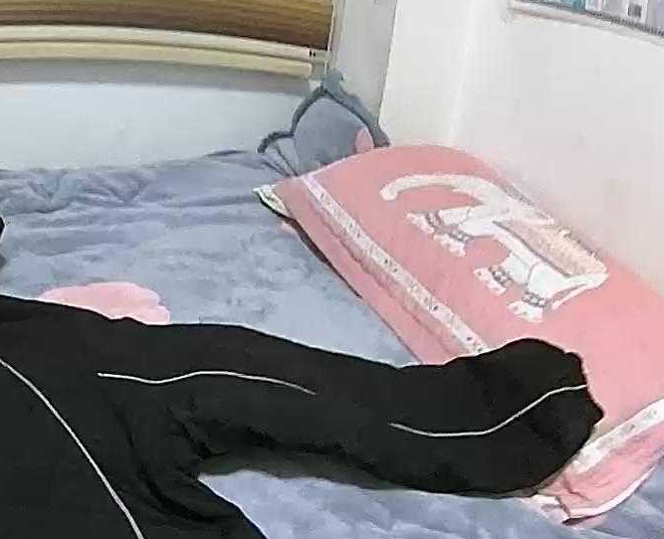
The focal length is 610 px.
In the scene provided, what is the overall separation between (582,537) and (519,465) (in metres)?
0.091

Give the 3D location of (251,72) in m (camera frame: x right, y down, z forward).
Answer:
(-0.136, -0.387, 1.152)

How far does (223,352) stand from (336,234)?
35.9 cm

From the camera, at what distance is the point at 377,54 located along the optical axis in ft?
3.644

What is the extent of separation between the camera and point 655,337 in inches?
26.52

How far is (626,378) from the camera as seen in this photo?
0.619 metres

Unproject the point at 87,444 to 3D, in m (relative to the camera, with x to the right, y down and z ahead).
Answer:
(-0.193, 0.138, 0.445)

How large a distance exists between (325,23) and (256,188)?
15.05 inches

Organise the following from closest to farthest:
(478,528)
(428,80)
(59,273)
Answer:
1. (478,528)
2. (59,273)
3. (428,80)

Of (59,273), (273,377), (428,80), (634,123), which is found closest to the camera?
(273,377)

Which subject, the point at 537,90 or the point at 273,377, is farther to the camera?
the point at 537,90

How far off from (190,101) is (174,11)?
0.600 feet

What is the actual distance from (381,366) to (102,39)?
2.394 feet

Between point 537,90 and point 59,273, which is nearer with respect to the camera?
point 59,273

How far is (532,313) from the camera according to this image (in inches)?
27.24

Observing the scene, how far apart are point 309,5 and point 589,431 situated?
3.014ft

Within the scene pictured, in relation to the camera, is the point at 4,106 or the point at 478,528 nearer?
the point at 478,528

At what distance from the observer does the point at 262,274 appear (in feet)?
2.786

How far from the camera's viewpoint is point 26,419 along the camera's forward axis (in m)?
0.452

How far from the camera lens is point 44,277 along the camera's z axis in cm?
71.1

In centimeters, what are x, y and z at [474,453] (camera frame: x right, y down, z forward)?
(13.3, 15.6, 52.5)

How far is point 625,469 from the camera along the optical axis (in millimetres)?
552

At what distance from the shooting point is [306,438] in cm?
48.0
